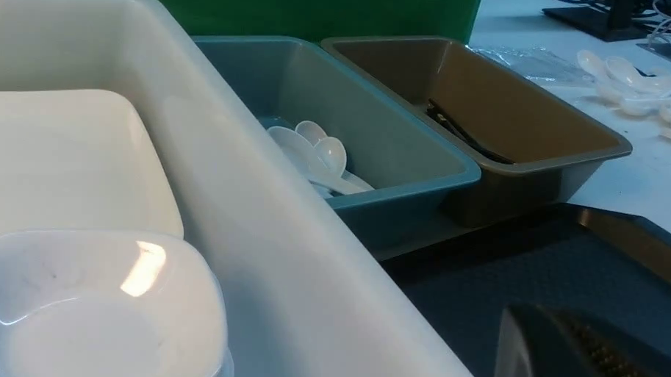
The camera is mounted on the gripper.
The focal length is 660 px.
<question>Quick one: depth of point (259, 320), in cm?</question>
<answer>40.4 centimeters.</answer>
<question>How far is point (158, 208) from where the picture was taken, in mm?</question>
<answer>465 millimeters.</answer>
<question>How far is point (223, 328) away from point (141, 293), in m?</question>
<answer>0.056 meters.</answer>
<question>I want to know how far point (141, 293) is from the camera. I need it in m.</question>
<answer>0.347 meters.</answer>
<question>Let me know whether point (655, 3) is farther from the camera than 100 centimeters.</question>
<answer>Yep.</answer>
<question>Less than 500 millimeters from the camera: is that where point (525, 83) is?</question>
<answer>Nope.</answer>
